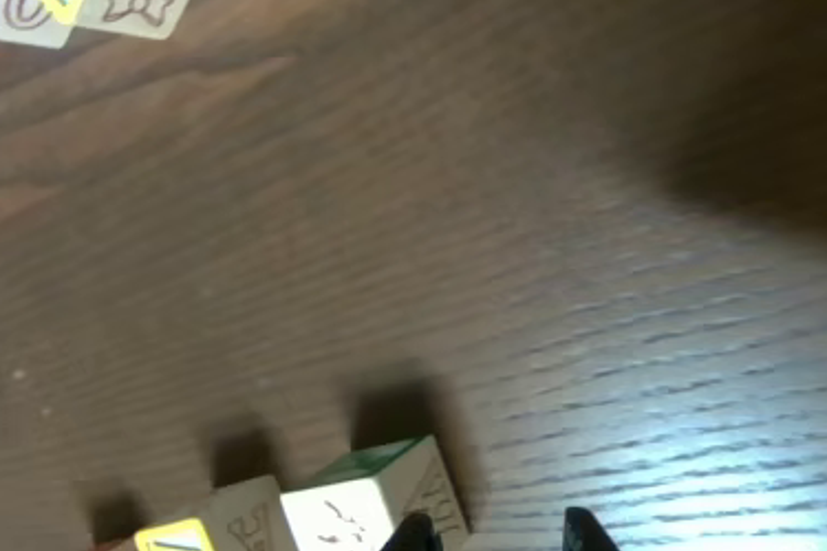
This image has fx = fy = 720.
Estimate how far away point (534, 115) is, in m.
0.157
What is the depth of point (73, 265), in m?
0.232
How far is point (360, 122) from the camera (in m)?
0.176
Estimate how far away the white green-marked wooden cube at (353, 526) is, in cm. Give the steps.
Physical size ~ 3.9 cm
Endpoints: (299, 547), (451, 488)
Apparent size = sqrt((451 - 299)**2 + (547 - 488)**2) = 163 px
Distance = focal length * physical size / apparent size = 720 * 3.9 / 163 = 17.2 cm
